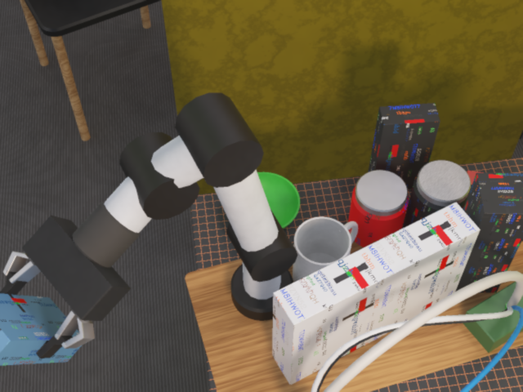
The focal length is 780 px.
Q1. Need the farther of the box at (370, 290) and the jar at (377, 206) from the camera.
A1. The jar

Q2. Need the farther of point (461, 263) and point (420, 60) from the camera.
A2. Point (420, 60)

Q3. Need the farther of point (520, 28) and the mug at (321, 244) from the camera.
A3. Point (520, 28)

